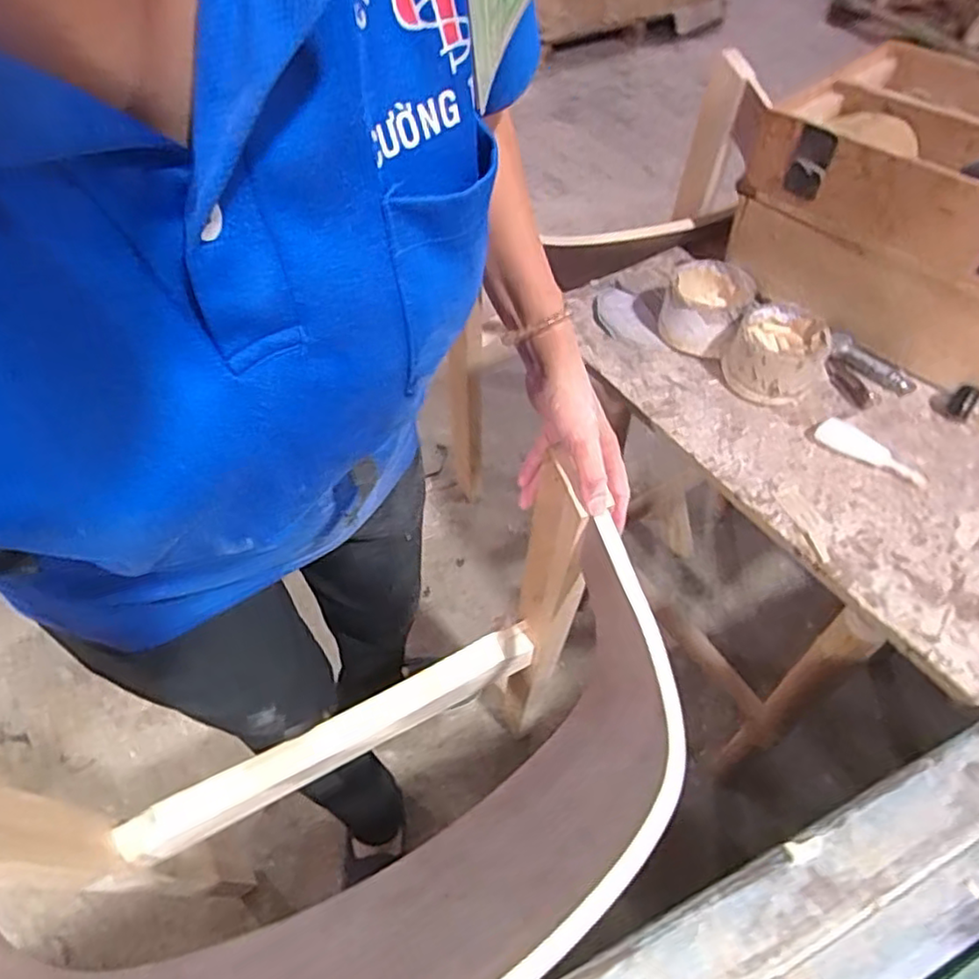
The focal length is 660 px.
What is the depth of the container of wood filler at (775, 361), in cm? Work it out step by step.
Edge pixels: (721, 354), (829, 353)
True size ≈ 10.4 cm
Apparent size = sqrt((829 - 721)^2 + (354 - 353)^2) = 108 px
Distance from the camera = focal length * true size / apparent size = 660 * 10.4 / 108 = 63.6 cm
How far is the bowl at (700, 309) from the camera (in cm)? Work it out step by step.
Edge pixels: (727, 263), (675, 350)
True size ≈ 10.5 cm
Apparent size = sqrt((727 - 675)^2 + (350 - 263)^2) = 101 px
Distance from the camera = focal length * true size / apparent size = 660 * 10.5 / 101 = 68.6 cm
